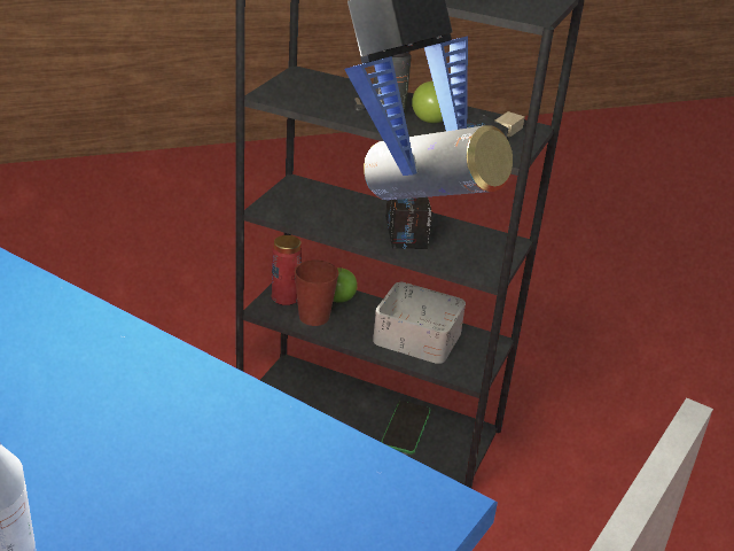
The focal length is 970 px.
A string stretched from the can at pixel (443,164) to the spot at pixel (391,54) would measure 3.9 inches.
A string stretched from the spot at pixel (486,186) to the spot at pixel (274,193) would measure 48.1 inches.
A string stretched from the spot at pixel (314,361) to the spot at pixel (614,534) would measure 67.7 inches.
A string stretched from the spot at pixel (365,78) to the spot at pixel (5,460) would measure 15.5 inches.
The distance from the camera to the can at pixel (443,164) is 30.7 inches.
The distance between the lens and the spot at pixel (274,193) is 77.0 inches.
